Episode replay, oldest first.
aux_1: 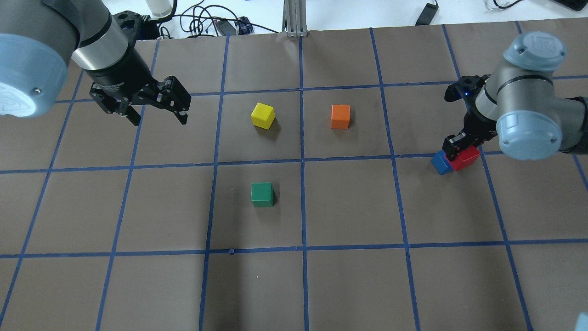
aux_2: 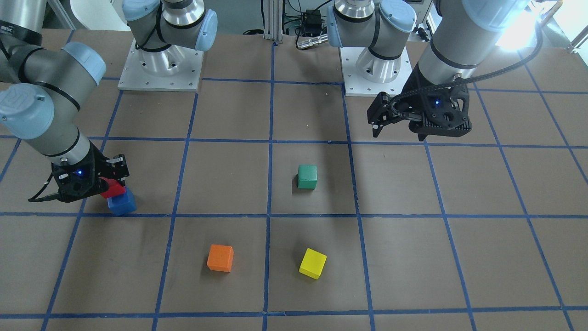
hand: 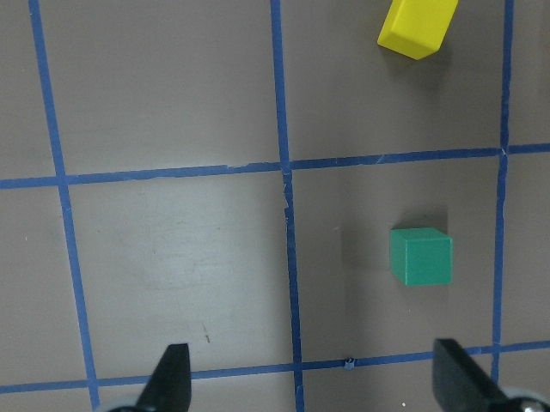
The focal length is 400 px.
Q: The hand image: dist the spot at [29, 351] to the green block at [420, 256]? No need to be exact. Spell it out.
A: Four hundred forty-nine millimetres
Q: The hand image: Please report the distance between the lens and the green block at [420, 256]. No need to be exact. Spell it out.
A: Four hundred five millimetres
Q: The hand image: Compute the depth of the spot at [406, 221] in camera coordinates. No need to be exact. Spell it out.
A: Four hundred forty-seven millimetres
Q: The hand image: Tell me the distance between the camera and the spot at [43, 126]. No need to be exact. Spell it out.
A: Four hundred twelve millimetres
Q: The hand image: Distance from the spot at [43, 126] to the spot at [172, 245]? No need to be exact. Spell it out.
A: One hundred eighty-one millimetres
